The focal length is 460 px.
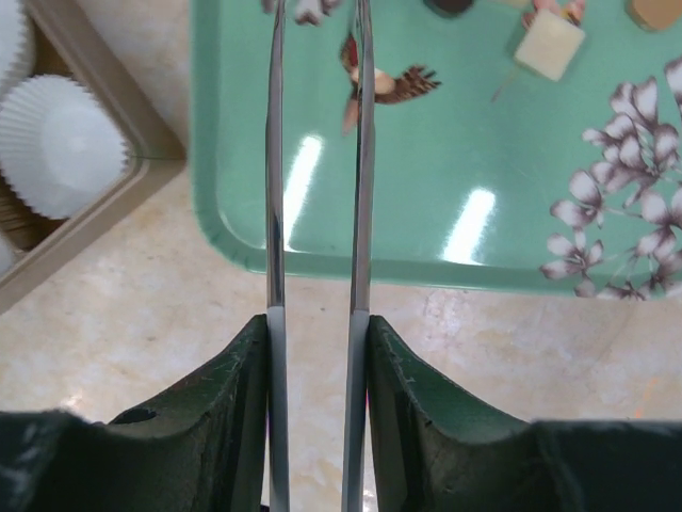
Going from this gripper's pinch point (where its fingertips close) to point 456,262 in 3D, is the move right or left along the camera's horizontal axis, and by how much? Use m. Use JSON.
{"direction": "right", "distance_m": 0.077}

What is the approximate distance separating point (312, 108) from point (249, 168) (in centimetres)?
5.2

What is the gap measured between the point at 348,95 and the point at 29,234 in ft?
0.673

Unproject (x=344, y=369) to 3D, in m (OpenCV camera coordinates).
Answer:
(0.002, 0.077, 0.313)

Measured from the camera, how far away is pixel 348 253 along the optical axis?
288 millimetres

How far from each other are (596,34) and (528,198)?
3.75 inches

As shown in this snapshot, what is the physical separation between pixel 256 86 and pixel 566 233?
20.4cm

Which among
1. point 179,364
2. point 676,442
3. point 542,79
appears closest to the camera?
point 676,442

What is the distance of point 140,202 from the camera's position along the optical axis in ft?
0.940

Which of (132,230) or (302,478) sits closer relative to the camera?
(132,230)

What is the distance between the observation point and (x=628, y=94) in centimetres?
26.0

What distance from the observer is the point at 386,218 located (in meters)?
0.283

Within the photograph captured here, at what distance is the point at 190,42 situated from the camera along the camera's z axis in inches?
10.06

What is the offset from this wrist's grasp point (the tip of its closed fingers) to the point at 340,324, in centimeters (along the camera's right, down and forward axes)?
(0.6, 2.4, 15.3)

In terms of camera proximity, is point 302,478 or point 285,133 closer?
point 285,133

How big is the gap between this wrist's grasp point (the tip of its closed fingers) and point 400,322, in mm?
158

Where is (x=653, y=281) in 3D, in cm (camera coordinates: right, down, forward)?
(18.6, 1.5, 27.4)

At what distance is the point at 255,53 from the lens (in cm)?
26.7

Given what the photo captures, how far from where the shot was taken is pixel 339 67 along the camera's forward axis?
0.871 feet

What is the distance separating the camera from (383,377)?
0.304 feet

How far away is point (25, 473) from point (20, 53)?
29.7 centimetres

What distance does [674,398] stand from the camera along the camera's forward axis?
0.299 meters

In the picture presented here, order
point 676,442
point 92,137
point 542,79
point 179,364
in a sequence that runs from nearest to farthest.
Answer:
1. point 676,442
2. point 542,79
3. point 92,137
4. point 179,364

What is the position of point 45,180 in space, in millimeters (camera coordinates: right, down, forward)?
(-184, -47, 282)

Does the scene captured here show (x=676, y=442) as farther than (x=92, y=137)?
No

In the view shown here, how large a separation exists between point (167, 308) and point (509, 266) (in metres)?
0.223

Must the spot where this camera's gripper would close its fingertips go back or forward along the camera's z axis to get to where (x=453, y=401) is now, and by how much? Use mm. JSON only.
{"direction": "back", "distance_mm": 69}
